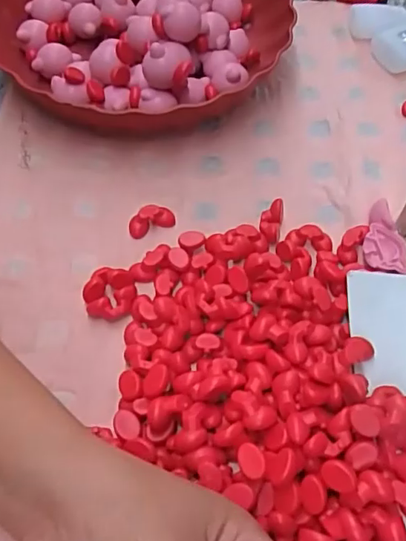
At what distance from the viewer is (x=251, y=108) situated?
42.1 centimetres

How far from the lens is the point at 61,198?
0.38m

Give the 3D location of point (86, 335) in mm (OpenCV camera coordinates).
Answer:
(-70, 38, 333)

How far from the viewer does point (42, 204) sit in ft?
1.24

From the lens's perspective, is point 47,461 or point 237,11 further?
point 237,11

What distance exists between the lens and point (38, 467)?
22.8cm

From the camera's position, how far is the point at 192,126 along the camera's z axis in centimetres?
40.4

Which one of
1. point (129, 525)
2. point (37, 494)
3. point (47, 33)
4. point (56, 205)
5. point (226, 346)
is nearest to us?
point (129, 525)

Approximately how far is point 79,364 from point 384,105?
0.31 m

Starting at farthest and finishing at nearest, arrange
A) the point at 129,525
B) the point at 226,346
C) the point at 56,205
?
the point at 56,205 → the point at 226,346 → the point at 129,525

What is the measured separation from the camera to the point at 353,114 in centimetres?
42.2

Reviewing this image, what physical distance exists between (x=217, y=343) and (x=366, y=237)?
4.77 inches

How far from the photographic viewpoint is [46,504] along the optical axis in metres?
0.23

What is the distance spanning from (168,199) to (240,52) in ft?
0.49

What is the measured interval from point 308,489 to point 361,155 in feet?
0.80

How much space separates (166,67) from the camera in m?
0.36

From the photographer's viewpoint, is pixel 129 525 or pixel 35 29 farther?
pixel 35 29

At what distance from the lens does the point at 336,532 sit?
0.26 metres

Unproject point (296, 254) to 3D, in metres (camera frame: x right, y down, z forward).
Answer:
(0.061, -0.011, 0.342)

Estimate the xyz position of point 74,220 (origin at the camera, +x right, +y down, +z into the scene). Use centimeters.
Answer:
(-8.8, -3.6, 37.0)

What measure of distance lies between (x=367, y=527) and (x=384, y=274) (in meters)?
0.14

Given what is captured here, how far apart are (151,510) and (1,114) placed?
1.098ft

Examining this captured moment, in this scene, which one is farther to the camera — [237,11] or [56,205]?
[237,11]
